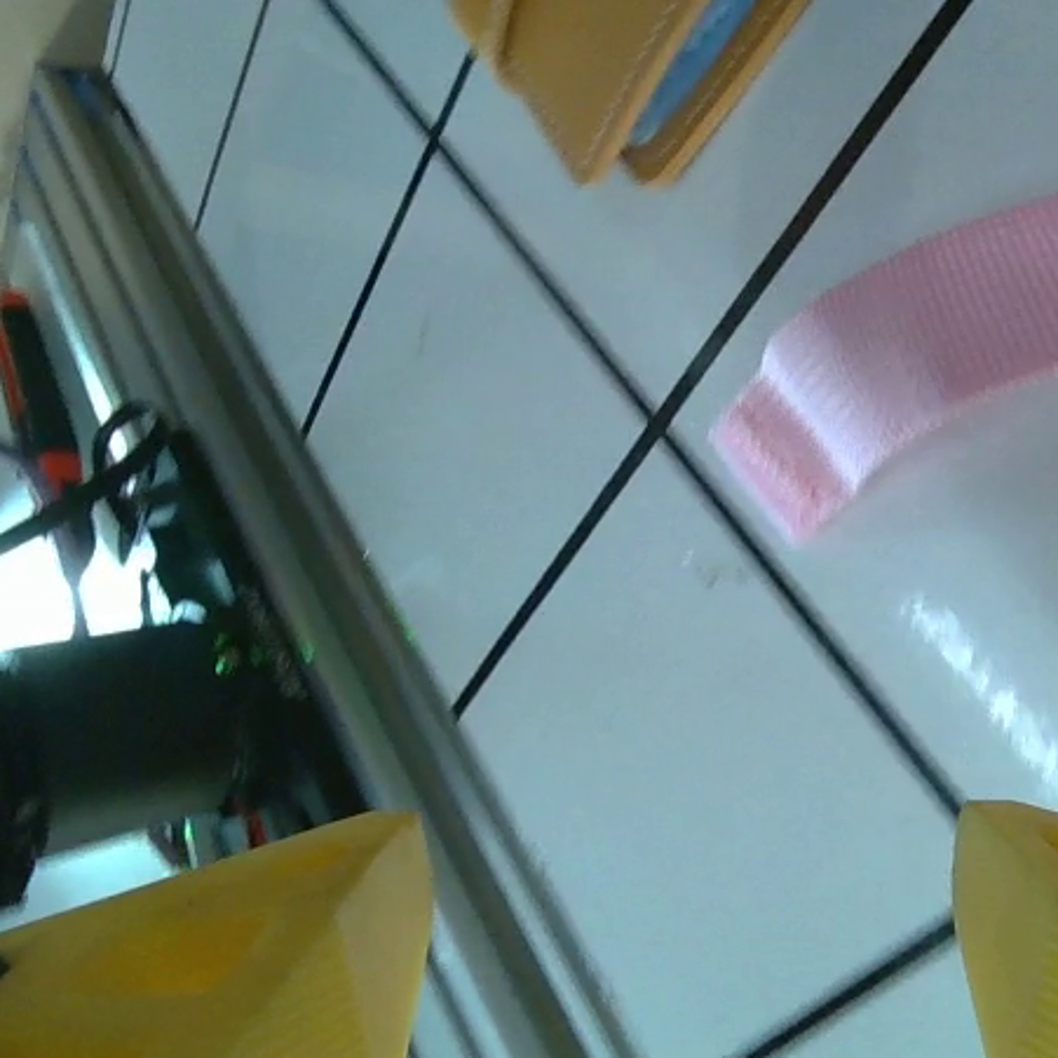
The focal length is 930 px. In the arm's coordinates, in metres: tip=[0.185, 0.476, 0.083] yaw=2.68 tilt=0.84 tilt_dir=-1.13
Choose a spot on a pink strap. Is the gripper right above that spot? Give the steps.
Pink strap: at (1019, 327)
Going straight down, the gripper lands at: (963, 735)
Error right in the picture ≈ 0.013 m
Error up in the picture ≈ 0.060 m
Picture right, in the arm's axes = (cos(yaw), sin(yaw)) = (cos(2.68), sin(2.68)) = (-0.895, 0.445)
Picture up, in the arm's axes = (-sin(yaw), cos(yaw)) = (-0.445, -0.895)
Move = error right × picture right + error up × picture up = 0.013 × (-0.895, 0.445) + 0.060 × (-0.445, -0.895) = (-0.038, -0.048) m
New position = tip + move = (0.185, 0.476) + (-0.038, -0.048) = (0.147, 0.428) m
Length of the move = √((-0.038)² + (-0.048)²) = 0.061 m
Lined up (within 0.02 m)? 0.061 ≥ 0.02, so no
